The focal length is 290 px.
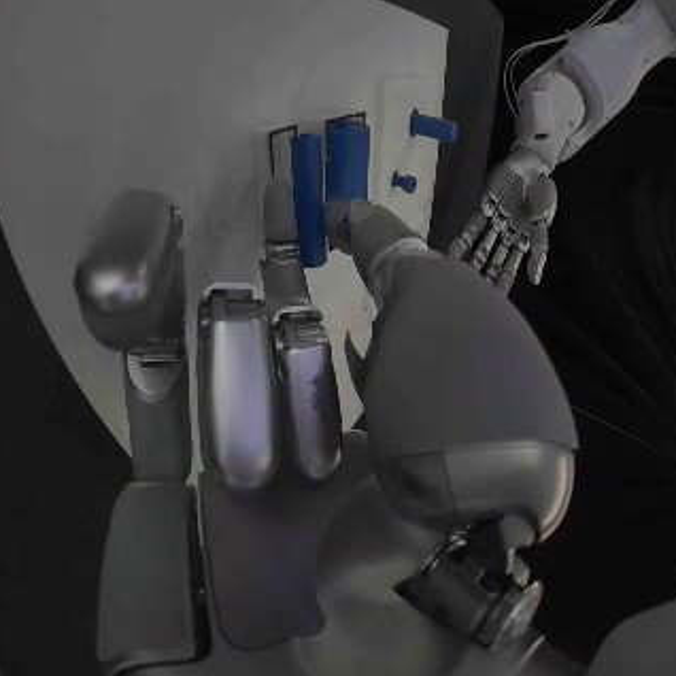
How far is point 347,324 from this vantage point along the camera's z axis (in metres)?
0.268

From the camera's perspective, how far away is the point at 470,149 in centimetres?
43.0

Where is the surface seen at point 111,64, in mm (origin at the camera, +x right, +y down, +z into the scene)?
(-87, -76, 65)

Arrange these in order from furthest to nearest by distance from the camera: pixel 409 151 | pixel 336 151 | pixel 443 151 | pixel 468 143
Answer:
pixel 468 143
pixel 443 151
pixel 409 151
pixel 336 151

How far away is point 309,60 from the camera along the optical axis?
13.2 centimetres

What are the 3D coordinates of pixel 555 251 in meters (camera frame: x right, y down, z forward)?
(0.761, -0.207, 0.803)

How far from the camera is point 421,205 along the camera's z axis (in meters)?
0.318

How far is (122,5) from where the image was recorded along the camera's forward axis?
2.24 inches

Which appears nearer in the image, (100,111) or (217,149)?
(100,111)

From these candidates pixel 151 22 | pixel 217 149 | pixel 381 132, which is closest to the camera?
pixel 151 22

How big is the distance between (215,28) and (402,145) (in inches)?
7.61

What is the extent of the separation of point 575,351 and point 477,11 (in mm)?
862

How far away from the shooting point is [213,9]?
3.28 inches

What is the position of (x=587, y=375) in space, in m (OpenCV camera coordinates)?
(0.804, 0.137, 0.727)

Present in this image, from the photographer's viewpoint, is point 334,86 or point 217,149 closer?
point 217,149

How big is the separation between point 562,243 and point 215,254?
1090 millimetres

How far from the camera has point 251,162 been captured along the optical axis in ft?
0.436

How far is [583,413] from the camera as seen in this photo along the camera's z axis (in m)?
0.715

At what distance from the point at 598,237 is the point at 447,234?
0.793 m

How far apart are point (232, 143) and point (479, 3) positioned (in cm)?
48.5

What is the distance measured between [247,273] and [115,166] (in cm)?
8.6

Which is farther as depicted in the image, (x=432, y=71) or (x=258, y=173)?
(x=432, y=71)

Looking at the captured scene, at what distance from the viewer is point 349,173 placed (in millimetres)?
155
